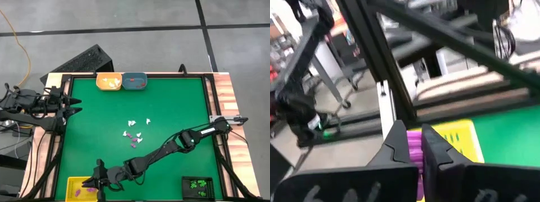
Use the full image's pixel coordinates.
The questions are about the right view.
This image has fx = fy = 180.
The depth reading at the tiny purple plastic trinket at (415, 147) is 9.1 cm.
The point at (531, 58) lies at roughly 36.7 cm from the camera.
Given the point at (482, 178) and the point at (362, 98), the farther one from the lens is the point at (362, 98).
